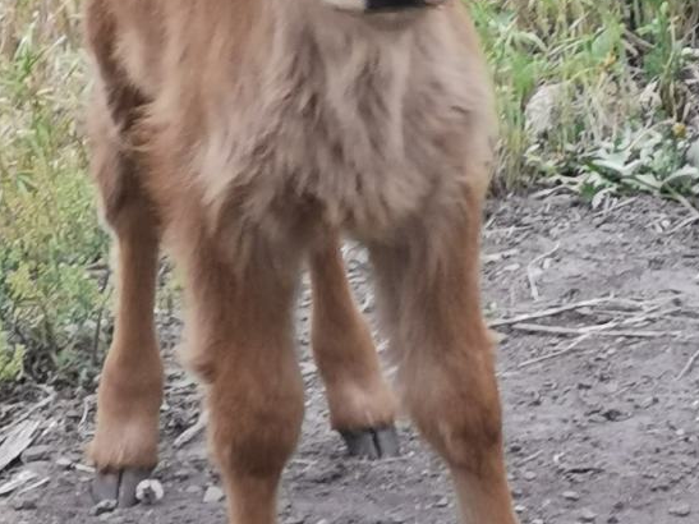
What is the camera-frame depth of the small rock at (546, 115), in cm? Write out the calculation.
Opposite edges: (566, 85), (525, 132)
Physical size across the line of sight ~ 17.6 cm
Size in the image = sqrt((566 - 525)**2 + (132 - 85)**2) = 62 px
Focal length ~ 2070 px
Depth = focal length * physical size / size in the image = 2070 * 17.6 / 62 = 587.6 cm
